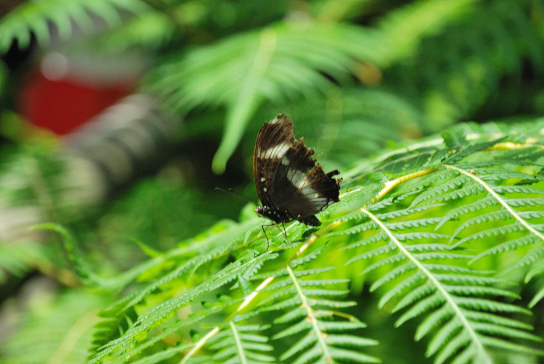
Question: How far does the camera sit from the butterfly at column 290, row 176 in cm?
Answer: 25.9 centimetres.

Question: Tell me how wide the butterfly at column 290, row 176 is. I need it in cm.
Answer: 4.4 centimetres.

